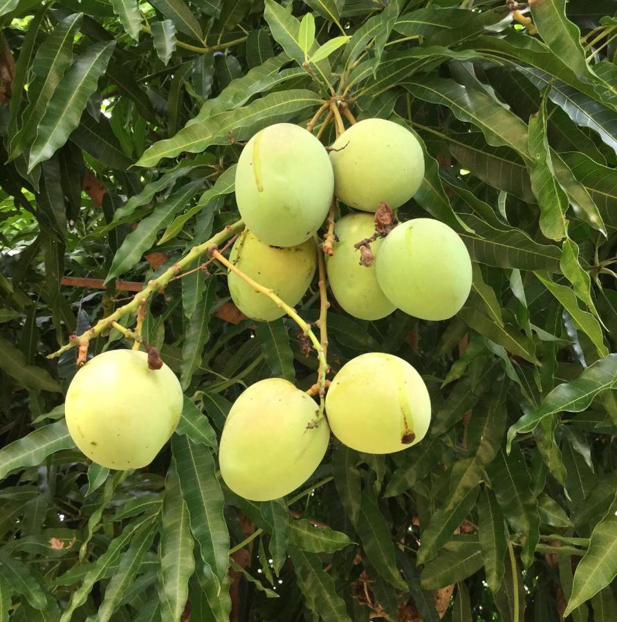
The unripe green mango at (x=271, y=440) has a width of 0.09m.
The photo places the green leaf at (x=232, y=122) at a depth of 0.93m.
